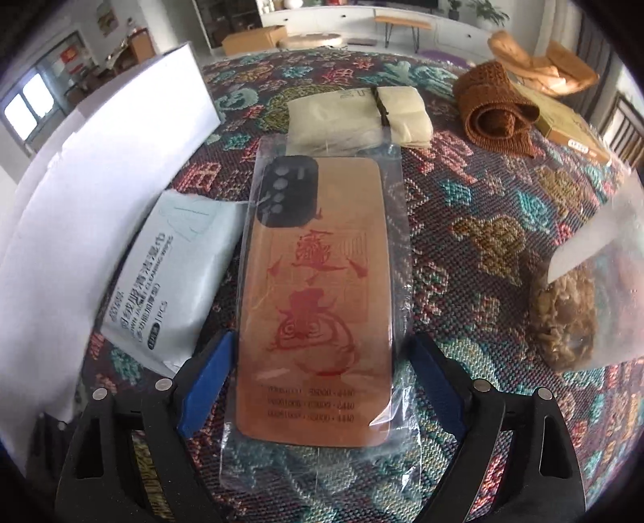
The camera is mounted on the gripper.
point (166, 204) vs point (267, 449) farther	Point (166, 204).
distance camera to point (132, 270)	12.4 centimeters.
nearer of point (287, 58) and point (301, 219)	Point (301, 219).
